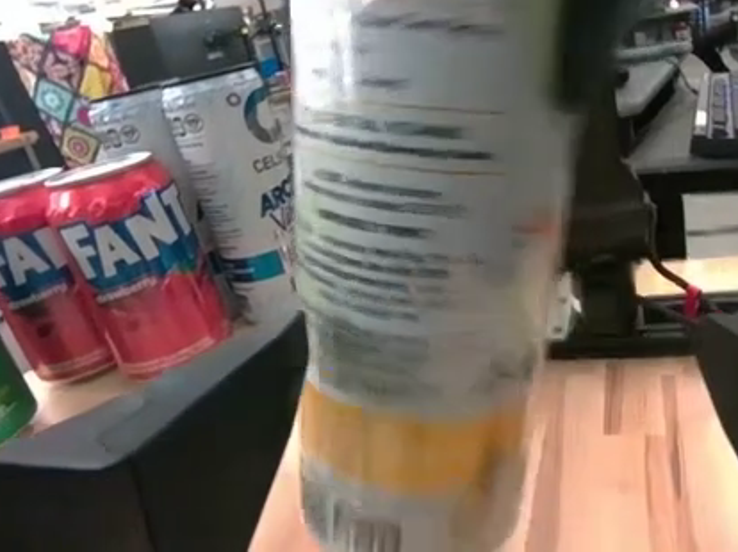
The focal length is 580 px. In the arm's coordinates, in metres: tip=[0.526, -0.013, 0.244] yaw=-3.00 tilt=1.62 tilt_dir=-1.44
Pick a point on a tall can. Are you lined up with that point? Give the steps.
Tall can: pixel (410, 232)
Spot straight below the gripper: (505, 337)
Offset right in the picture ≈ -0.014 m
Offset up in the picture ≈ -0.003 m
Picture right, in the arm's axes = (cos(yaw), sin(yaw)) = (cos(-3.00), sin(-3.00)) = (-0.990, -0.141)
Picture up, in the arm's axes = (-sin(yaw), cos(yaw)) = (0.141, -0.990)
Move = offset right · picture right + offset up · picture up = -0.014 · (-0.990, -0.141) + (-0.003) · (0.141, -0.990) = (0.013, 0.005) m
Goal = tip + move = (0.526, -0.013) + (0.013, 0.005) = (0.539, -0.008) m
Distance to move = √(0.013² + 0.005²) = 0.014 m
Lined up (within 0.02 m)? 0.014 < 0.02, so yes
